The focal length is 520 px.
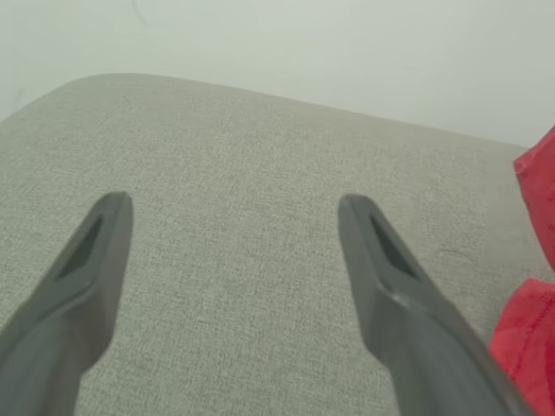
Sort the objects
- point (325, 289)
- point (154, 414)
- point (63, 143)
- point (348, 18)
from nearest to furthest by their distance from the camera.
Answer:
1. point (154, 414)
2. point (325, 289)
3. point (63, 143)
4. point (348, 18)

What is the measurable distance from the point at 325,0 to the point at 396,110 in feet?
0.579

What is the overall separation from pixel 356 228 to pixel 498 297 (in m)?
0.233

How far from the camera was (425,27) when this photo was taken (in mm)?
663

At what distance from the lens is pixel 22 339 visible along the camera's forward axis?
0.227 ft

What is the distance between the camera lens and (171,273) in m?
0.282

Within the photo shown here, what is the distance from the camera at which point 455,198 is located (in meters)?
0.387

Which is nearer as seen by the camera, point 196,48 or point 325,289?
point 325,289

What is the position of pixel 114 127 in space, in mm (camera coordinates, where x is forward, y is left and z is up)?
(418, 138, 69)

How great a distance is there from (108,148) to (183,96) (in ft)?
0.444

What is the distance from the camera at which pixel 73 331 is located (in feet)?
0.247

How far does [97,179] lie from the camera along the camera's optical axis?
1.135 feet

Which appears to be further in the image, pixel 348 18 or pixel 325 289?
pixel 348 18

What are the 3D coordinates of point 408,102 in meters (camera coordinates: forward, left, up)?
(0.711, -0.174, 0.144)

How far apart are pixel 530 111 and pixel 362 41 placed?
0.781 feet

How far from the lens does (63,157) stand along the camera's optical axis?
14.53 inches

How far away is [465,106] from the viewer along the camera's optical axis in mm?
706

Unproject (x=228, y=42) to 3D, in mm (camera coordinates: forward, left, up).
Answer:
(698, 68, 230)

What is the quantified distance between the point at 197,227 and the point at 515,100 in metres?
0.543

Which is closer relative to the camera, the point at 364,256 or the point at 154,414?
the point at 364,256

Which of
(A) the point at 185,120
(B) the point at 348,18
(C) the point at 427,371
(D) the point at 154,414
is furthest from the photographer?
(B) the point at 348,18

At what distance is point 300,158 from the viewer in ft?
1.334

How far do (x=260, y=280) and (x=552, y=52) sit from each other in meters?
0.565
